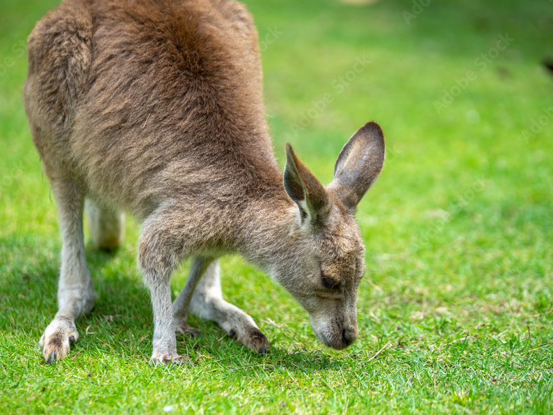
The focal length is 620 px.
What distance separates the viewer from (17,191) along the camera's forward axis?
5.43 meters

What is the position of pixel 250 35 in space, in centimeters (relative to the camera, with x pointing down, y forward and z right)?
(-112, 404, -17)

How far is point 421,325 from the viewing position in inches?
150

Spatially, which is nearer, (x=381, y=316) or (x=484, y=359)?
(x=484, y=359)

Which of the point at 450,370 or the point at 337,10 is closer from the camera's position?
the point at 450,370

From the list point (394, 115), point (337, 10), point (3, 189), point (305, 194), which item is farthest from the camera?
point (337, 10)

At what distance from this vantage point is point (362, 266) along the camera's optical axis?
327 centimetres

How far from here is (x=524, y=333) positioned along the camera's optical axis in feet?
12.0

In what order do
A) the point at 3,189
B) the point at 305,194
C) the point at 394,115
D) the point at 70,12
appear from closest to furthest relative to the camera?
1. the point at 305,194
2. the point at 70,12
3. the point at 3,189
4. the point at 394,115

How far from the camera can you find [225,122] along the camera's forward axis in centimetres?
343

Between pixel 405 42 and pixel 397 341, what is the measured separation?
8.97 meters

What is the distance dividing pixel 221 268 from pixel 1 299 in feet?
5.16

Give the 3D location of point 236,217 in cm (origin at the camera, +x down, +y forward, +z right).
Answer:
(5, 333, -22)

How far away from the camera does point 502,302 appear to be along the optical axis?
4.08 m

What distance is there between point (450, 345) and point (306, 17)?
32.0 ft

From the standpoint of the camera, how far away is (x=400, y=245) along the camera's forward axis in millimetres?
5089

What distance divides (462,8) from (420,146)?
23.2ft

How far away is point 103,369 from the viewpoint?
3.08 meters

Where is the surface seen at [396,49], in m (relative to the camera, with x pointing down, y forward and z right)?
(-2.83, 11.11, 2.15)

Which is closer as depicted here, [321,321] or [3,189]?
[321,321]

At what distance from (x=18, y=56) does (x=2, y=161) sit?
3.89 m

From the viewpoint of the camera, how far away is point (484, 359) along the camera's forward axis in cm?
332

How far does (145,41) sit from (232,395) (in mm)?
1994
